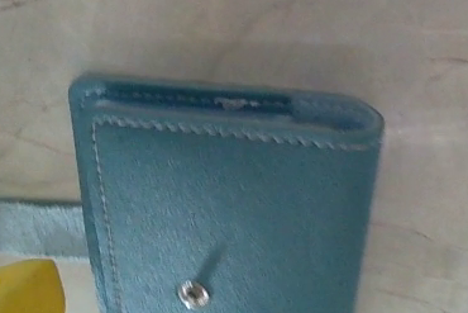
Prompt: Is the small shiny metal snap stud inside 0.02 m of the manipulator's finger tips? (yes/no)
Response: no

Prompt: Robot self-check: advance 0.01 m in gripper direction; still short of the card holder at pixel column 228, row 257? (yes/no)
Response: yes

Prompt: Is the card holder within 0.05 m of the gripper's line of approach? (yes/no)
Response: yes

